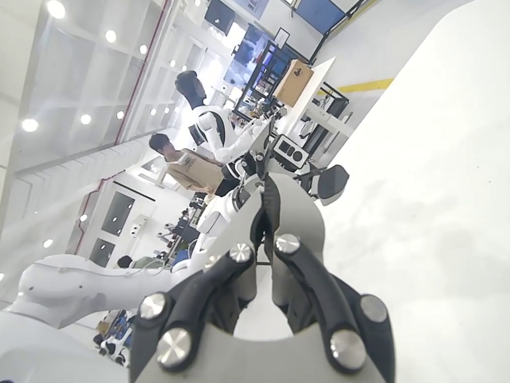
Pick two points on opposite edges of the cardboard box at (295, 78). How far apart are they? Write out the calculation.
Physical size ≈ 33.3 cm
Edges: (282, 102), (304, 64)
Size in pixels = √((304 − 282)² + (102 − 64)²) = 44 px
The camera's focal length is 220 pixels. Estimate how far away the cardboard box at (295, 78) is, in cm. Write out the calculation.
Depth = focal length × physical size / size in pixels = 220 × 33.3 / 44 = 166.5 cm
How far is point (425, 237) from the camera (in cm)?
29.3
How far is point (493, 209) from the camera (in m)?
0.241
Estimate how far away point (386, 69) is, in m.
2.053
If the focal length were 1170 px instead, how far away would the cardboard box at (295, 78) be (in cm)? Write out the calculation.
Depth = focal length × physical size / size in pixels = 1170 × 33.3 / 44 = 885.5 cm
